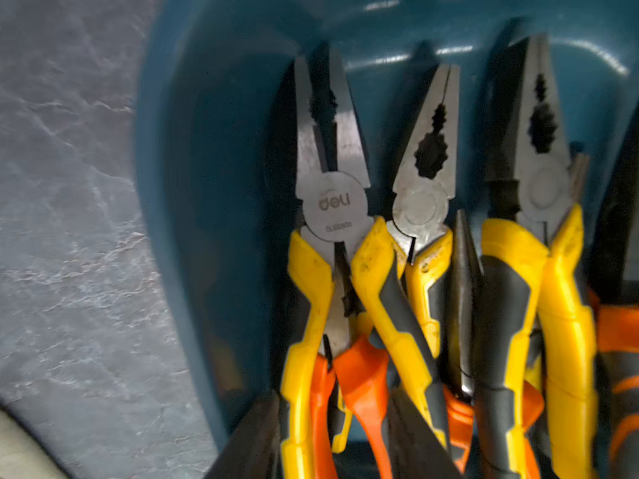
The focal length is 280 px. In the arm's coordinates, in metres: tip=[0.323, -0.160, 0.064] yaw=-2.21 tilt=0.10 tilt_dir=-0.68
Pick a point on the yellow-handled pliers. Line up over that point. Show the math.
Yellow-handled pliers: pixel (533, 234)
Where the gripper would land: (326, 381)
Offset right in the image ≈ 0.072 m
Offset up in the image ≈ 0.049 m
Image right, in the arm's axes = (cos(yaw), sin(yaw)) = (cos(-2.21), sin(-2.21)) = (-0.597, -0.803)
Image up, in the arm's axes = (-sin(yaw), cos(yaw)) = (0.803, -0.597)
Move = offset right · image right + offset up · image up = 0.072 · (-0.597, -0.803) + 0.049 · (0.803, -0.597) = (-0.004, -0.087) m
Goal = tip + move = (0.323, -0.160) + (-0.004, -0.087) = (0.319, -0.247) m
Distance to move = √((-0.004)² + (-0.087)²) = 0.087 m
Lined up already (within 0.02 m)? 0.087 ≥ 0.02, so no
